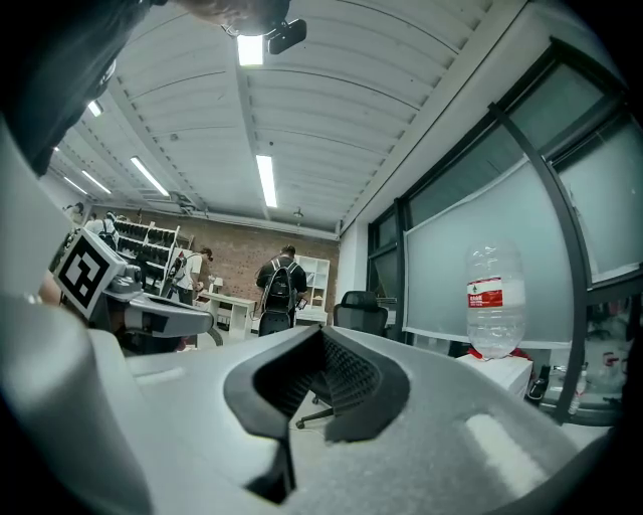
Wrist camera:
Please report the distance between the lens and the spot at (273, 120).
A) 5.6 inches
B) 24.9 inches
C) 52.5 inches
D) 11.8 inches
C)
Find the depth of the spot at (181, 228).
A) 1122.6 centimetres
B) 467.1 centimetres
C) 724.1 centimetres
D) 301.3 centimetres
D)
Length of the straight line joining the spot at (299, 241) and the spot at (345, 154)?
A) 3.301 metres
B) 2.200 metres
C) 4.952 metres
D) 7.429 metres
B)
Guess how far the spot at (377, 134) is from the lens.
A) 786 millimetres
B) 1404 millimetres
B)
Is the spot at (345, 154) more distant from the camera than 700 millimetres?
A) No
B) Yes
B)
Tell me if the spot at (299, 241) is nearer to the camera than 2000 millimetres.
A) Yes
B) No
B)
